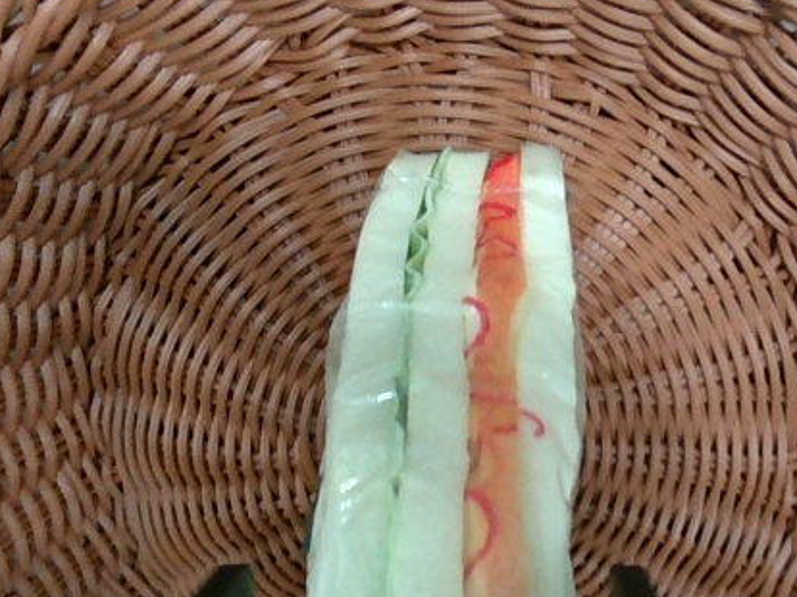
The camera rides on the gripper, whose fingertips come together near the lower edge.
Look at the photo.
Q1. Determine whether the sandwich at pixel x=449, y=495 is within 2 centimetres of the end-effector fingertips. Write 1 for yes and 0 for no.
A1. 0

